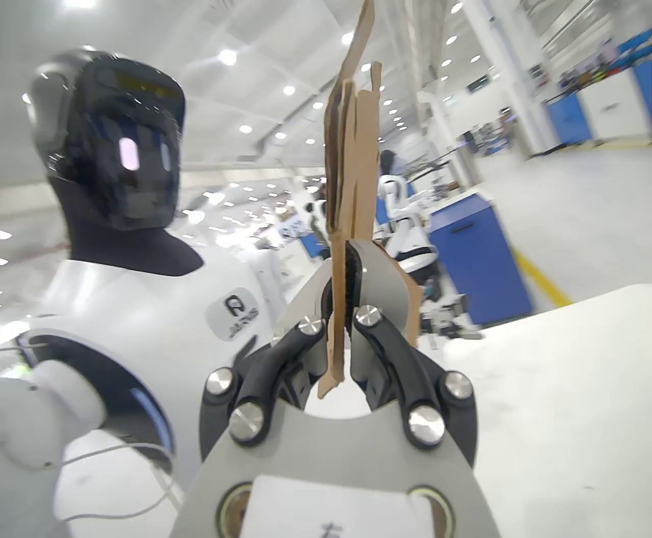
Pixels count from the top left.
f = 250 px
**Question:** Can you tell if the point at column 84, row 116 is closer to the camera than the point at column 134, row 14? Answer in JSON.
**Answer:** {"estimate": true}

**Question:** The point at column 523, row 39 is how far from the camera? [meters] A rough figure will do. Answer in JSON.
**Answer:** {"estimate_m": 4.9}

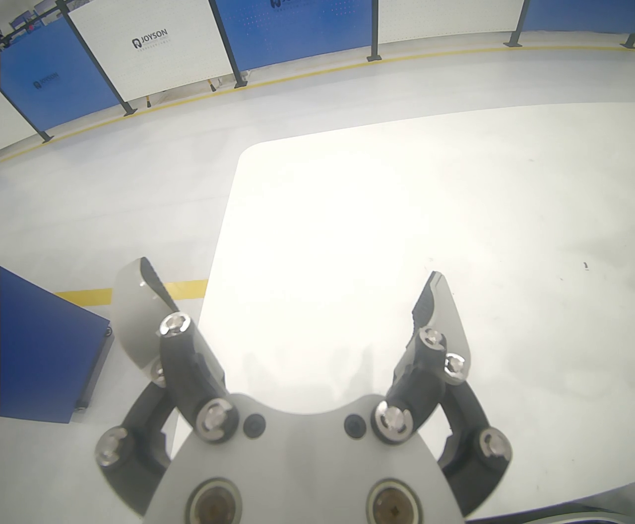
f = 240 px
**Question:** Can you tell if the point at column 75, row 181 is closer to the camera than the point at column 68, row 134? Answer in JSON.
**Answer:** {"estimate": true}

**Question:** The point at column 391, row 316 is how far from the camera? [meters] A rough figure will do. Answer in JSON.
**Answer:** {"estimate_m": 0.3}

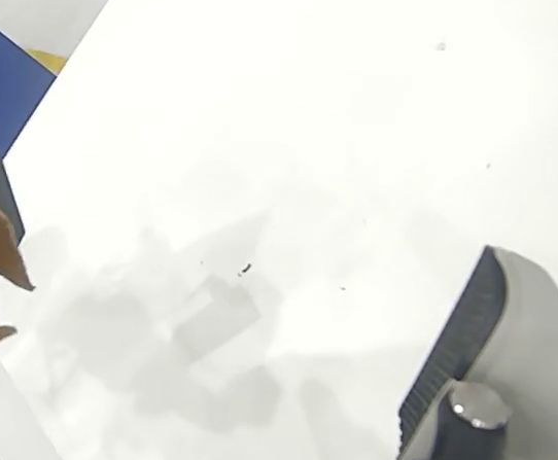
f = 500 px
**Question:** Can you tell if the point at column 427, row 439 is closer to the camera than the point at column 177, row 175? Answer in JSON.
**Answer:** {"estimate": true}

**Question:** The point at column 444, row 109 is how far from the camera? [meters] A rough figure will do. Answer in JSON.
**Answer:** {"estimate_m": 0.4}

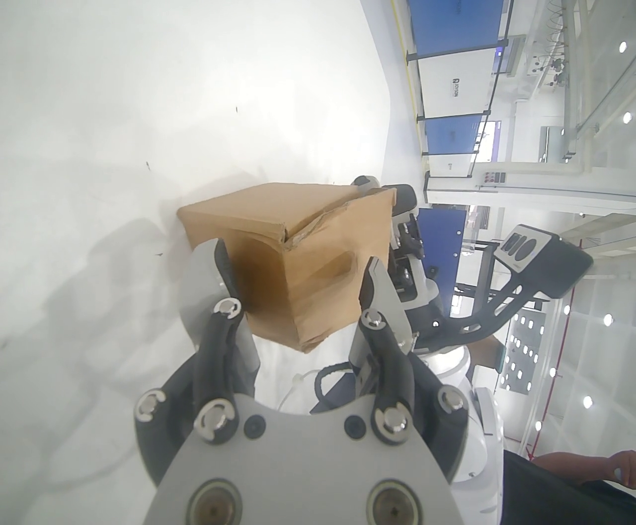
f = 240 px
**Question:** Can you tell if the point at column 279, row 193 is closer to the camera than the point at column 345, row 233? Answer in JSON.
**Answer:** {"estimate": false}

**Question:** The point at column 129, row 22 is how far from the camera? [meters] A rough figure will do. Answer in JSON.
**Answer:** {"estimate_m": 0.1}

